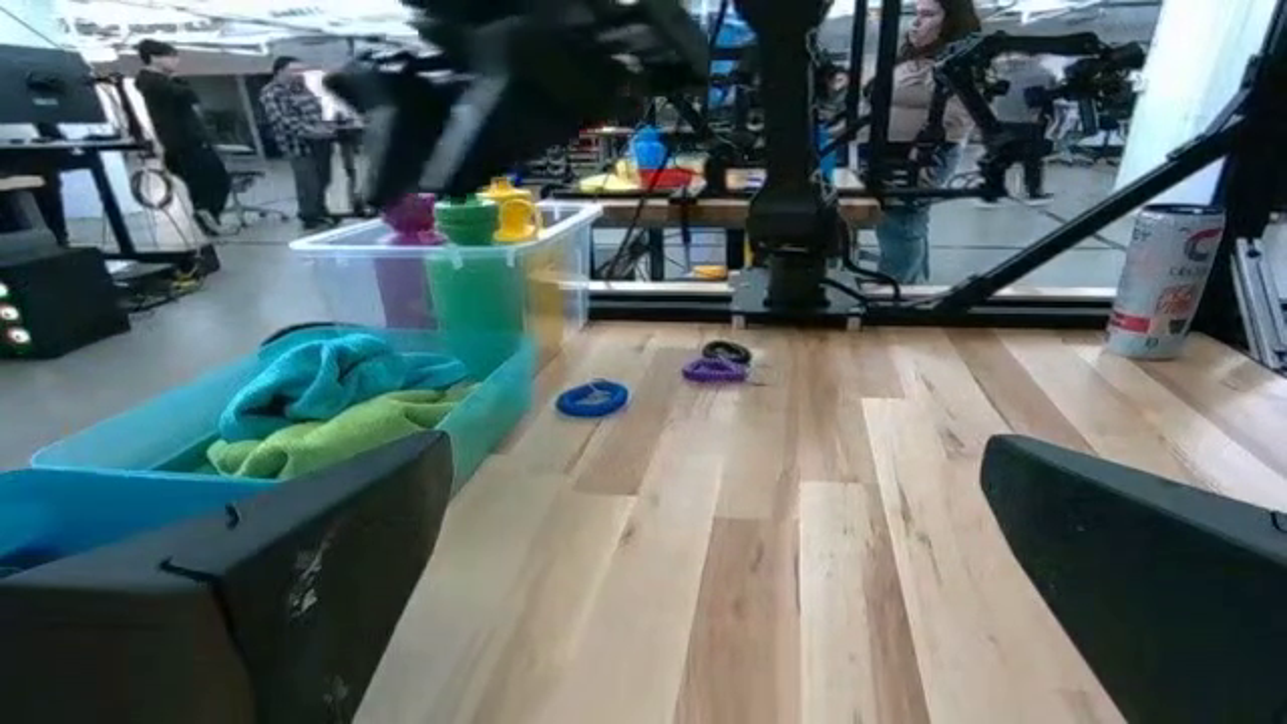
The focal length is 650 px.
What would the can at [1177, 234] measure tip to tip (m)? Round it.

0.15

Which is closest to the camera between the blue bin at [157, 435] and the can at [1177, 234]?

blue bin

